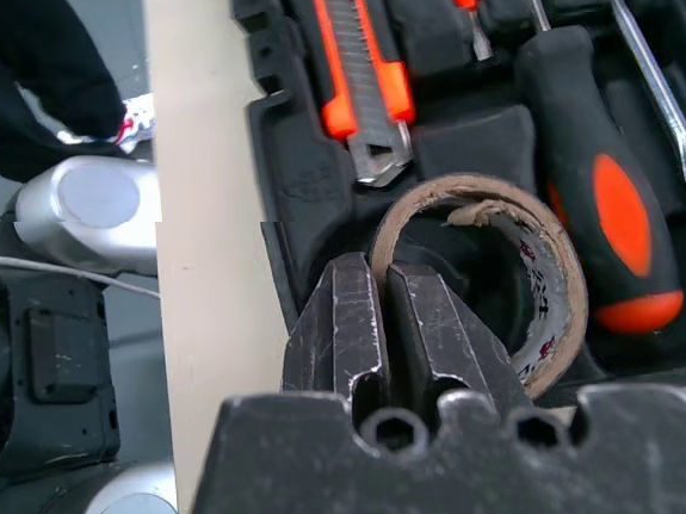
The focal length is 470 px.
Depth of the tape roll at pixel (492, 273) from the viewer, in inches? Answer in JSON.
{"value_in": 4.7}
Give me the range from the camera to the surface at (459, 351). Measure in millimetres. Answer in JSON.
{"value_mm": 65}
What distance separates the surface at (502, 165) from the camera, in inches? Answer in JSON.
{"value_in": 5.2}
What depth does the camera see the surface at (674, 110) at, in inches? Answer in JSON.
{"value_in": 5.2}
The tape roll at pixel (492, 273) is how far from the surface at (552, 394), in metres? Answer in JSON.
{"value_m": 0.031}
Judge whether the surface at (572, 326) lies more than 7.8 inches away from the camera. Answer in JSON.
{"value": false}
